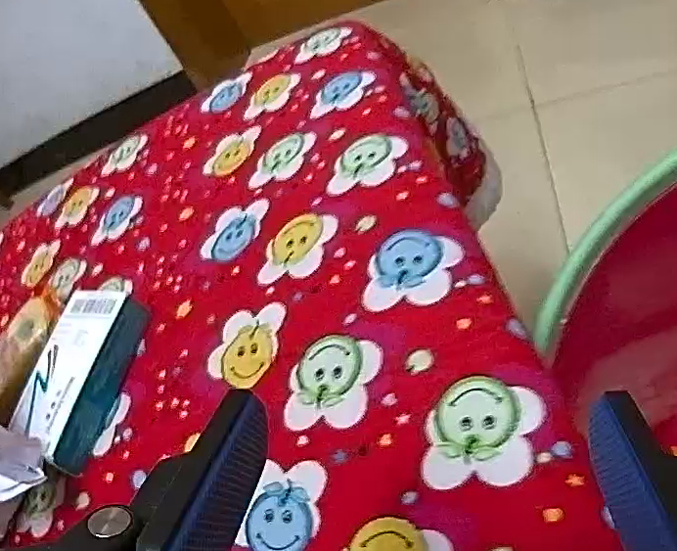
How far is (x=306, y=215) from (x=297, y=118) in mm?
86

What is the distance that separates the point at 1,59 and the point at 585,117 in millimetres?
1703

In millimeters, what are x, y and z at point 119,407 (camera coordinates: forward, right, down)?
(260, -101, 60)

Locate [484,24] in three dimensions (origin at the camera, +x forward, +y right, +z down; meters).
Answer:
(1.341, 0.341, -0.605)

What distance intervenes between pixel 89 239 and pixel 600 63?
1081 mm

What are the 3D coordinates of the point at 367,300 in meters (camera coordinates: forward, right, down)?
(0.225, 0.011, 0.009)

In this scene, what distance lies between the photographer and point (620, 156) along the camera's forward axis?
934 millimetres

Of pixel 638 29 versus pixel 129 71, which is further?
pixel 129 71

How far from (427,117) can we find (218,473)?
15.11 inches

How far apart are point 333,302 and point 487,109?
40.57 inches

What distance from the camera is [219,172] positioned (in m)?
0.340

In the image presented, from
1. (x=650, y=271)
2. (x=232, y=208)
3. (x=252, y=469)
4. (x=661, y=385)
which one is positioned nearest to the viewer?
(x=252, y=469)

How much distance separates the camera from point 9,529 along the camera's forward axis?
0.244 metres

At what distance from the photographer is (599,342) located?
0.272m

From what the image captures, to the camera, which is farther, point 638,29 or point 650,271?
point 638,29

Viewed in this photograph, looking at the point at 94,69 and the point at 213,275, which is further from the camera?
the point at 94,69

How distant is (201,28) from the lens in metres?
1.610

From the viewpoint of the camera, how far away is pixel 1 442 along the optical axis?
0.216 metres

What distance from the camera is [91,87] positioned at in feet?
5.612

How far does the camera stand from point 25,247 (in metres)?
0.411

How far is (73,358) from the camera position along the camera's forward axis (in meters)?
0.265

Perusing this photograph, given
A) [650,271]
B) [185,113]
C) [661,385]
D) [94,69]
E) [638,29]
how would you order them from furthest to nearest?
[94,69]
[638,29]
[185,113]
[661,385]
[650,271]

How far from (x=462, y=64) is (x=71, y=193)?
1068 mm
